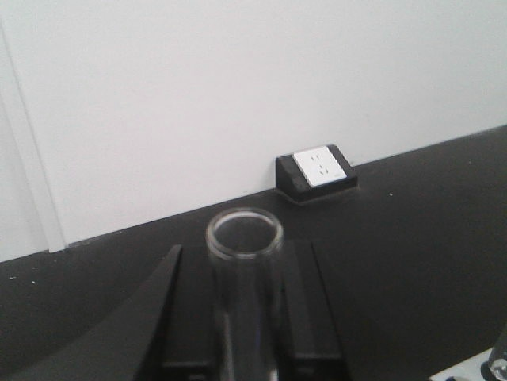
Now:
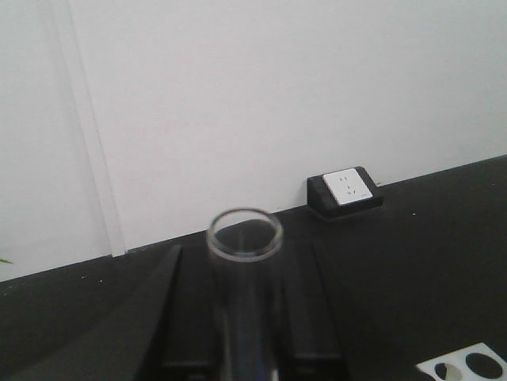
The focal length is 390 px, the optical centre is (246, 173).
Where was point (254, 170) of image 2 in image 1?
[217, 149]
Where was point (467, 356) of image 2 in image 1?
[479, 365]
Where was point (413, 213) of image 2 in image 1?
[390, 194]
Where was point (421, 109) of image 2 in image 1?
[396, 82]
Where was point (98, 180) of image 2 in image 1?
[27, 162]
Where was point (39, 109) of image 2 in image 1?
out of view
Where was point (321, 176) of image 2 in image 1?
[291, 155]
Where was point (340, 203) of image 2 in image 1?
[312, 185]
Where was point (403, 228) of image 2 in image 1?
[380, 210]
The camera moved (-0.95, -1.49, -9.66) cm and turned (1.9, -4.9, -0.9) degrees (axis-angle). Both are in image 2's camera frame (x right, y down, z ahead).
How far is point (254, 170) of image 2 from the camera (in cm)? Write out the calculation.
Match in image 1: (217, 149)
Lens distortion: small
Without the rotation = (217, 149) rotated by (-1.9, 4.9, 0.9) degrees = (251, 162)
Shift in y = 162 - 170 = -8 px, too small to triangulate
Estimated depth ≈ 85.0 cm
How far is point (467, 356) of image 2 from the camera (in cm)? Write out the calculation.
Match in image 1: (479, 365)
Lens distortion: small
Without the rotation = (479, 365) rotated by (-1.9, 4.9, 0.9) degrees = (528, 397)
Shift in x = 528 - 467 = 61 px
Pixels from centre = 528 - 246 = 282 px
Depth = (focal length × move right - pixels from centre × move ahead) / shift = (390 × (-0.95) - 282 × (-9.66)) / 61 = (-370.5 - (-2724.12)) / 61 = 2353.62 / 61 = 38.6 cm
